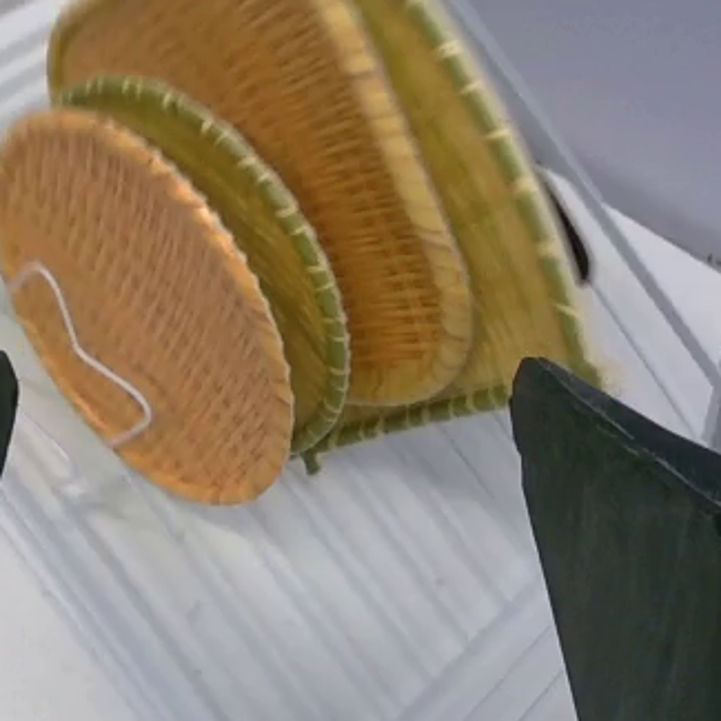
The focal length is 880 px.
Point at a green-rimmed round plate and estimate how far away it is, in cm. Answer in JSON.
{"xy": [307, 296], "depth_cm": 31.6}
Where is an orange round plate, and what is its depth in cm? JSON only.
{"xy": [129, 305], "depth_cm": 33.3}
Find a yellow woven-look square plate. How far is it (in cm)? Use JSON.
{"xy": [473, 163], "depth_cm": 28.1}
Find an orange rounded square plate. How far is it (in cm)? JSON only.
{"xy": [273, 49], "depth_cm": 30.4}
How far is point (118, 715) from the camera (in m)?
0.406
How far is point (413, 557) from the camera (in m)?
0.468
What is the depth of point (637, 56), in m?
0.456
